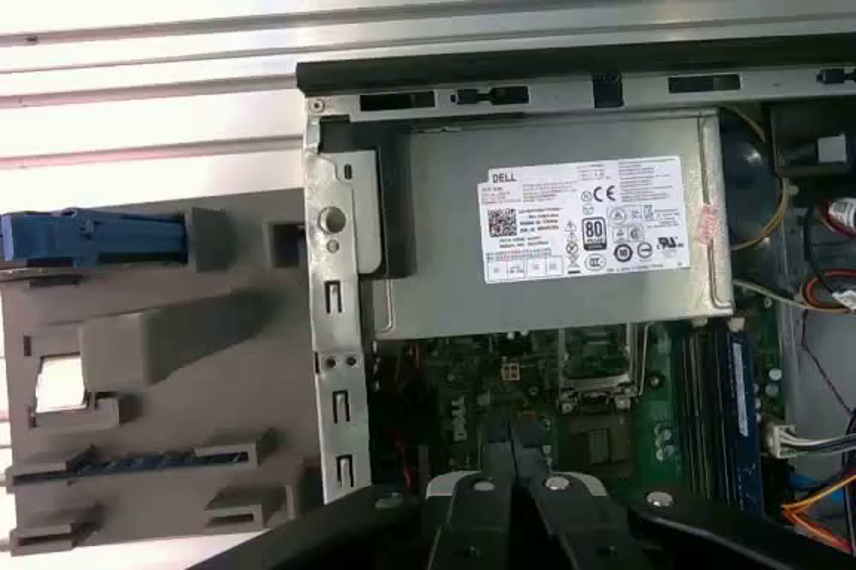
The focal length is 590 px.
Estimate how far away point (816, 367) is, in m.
0.38
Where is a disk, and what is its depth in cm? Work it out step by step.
Position in the image: (89, 238)
Edges: (94, 210), (94, 266)
Span in the image = 266 − 210 = 56 px
Actual span ≈ 2.4 cm
Depth = focal length × actual span ÷ span in the image = 590 × 2.4 ÷ 56 = 25.3 cm
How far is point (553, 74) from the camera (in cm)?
21.1
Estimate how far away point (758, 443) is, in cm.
33.9
